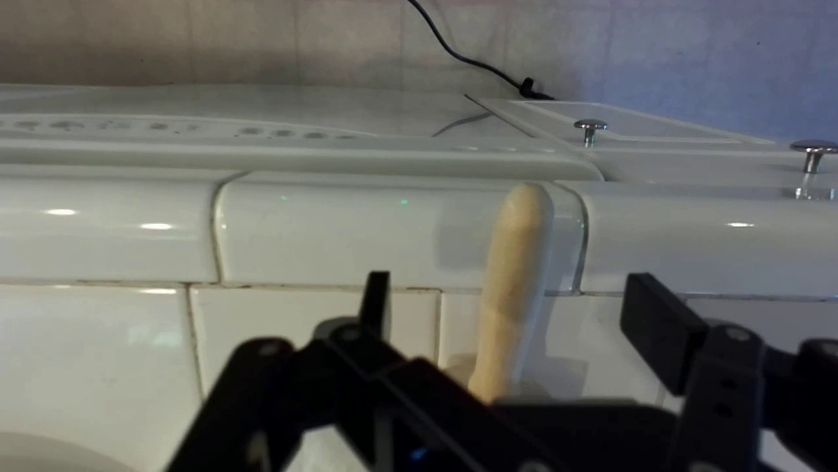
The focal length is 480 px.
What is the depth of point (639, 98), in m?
1.122
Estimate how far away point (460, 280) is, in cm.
21.4
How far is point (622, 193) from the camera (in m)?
0.218
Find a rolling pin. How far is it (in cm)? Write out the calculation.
Location: (519, 248)
Endpoints: (482, 288), (542, 298)
Size in pixels = sqrt((542 - 482)^2 + (298 - 288)^2) = 61 px
Actual size: about 2.3 cm
Distance from the camera = focal length * actual size / size in pixels = 480 * 2.3 / 61 = 18.1 cm
